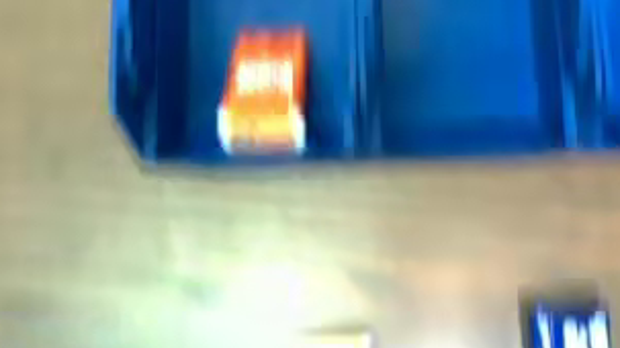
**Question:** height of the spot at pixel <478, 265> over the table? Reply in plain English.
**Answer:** Its height is 0.0 cm.

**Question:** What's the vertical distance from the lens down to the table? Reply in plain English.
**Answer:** It's 32.9 cm up.

